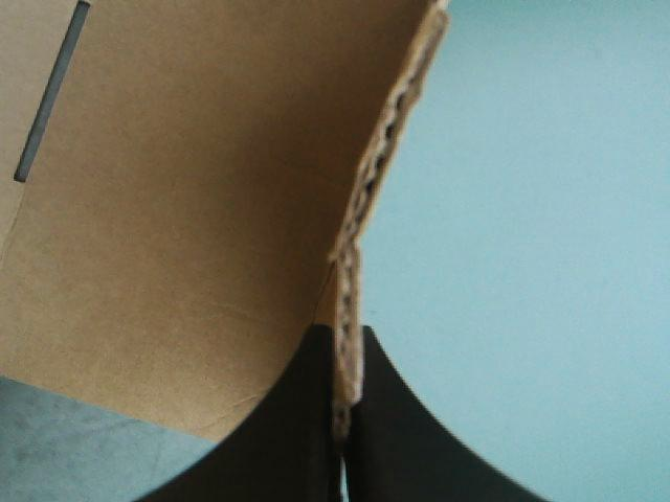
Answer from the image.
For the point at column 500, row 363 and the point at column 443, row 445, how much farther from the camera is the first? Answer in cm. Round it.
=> 18 cm
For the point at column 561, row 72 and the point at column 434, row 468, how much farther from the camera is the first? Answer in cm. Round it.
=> 17 cm
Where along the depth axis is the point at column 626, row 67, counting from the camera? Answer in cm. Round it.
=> 25 cm
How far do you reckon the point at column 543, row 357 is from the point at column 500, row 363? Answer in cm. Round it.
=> 3 cm
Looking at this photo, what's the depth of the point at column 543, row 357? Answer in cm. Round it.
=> 26 cm
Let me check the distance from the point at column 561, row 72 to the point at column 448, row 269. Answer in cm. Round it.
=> 10 cm
